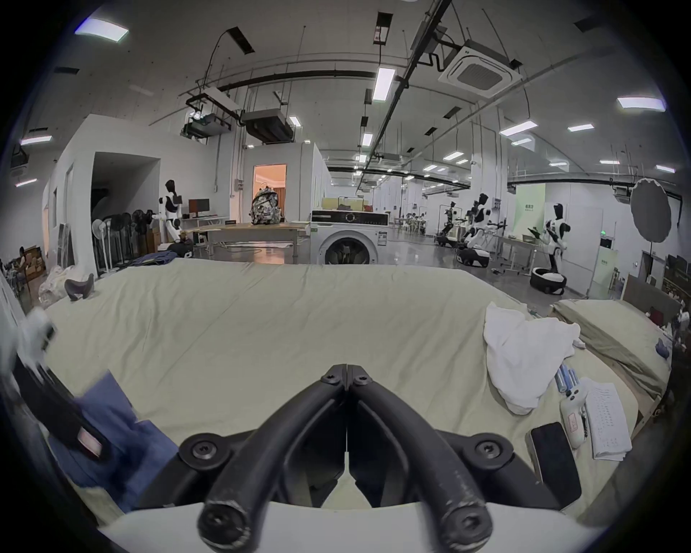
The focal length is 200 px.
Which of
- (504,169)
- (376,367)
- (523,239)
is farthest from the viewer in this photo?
(504,169)

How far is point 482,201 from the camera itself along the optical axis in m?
3.49

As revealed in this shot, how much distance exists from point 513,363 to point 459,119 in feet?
29.72

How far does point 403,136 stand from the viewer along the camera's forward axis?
707.7 cm

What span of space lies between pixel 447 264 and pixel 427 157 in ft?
18.14

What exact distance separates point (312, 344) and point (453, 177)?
29.417 feet

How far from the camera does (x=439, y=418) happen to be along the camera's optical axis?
0.24 metres

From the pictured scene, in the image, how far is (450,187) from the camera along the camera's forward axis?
669.5 cm

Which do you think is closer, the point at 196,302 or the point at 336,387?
the point at 336,387

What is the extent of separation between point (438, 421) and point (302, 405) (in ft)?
0.90

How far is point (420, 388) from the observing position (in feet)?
0.98

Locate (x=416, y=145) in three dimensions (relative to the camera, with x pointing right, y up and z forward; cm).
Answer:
(300.5, 557.1, 721.3)

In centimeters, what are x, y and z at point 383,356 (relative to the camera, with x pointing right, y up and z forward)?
(7.5, -15.9, 38.3)

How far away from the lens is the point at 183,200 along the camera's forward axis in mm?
4121

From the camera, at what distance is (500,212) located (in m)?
5.12

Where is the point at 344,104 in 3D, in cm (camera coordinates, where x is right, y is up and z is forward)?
(-4.1, 627.4, 575.8)

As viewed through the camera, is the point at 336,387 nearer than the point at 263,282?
Yes

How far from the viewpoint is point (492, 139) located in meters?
4.51

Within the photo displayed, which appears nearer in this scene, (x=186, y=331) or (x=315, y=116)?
(x=186, y=331)

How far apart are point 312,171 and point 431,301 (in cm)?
648.4

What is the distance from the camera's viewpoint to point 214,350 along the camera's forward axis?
35.2cm

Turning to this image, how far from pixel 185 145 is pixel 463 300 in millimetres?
6777

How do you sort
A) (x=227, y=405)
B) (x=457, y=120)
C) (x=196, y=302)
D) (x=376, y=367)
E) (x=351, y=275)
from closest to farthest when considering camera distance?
(x=227, y=405), (x=376, y=367), (x=196, y=302), (x=351, y=275), (x=457, y=120)
